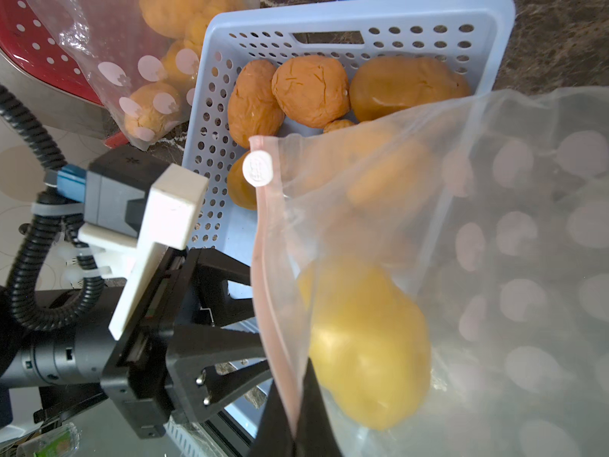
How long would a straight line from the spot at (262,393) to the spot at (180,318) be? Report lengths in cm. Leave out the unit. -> 16.6
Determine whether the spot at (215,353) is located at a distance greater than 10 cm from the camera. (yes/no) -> yes
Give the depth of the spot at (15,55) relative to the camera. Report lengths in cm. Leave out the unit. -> 26.4
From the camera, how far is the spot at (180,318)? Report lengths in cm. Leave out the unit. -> 14.9
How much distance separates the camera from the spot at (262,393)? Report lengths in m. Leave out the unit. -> 0.268
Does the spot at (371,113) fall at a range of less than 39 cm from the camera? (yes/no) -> yes
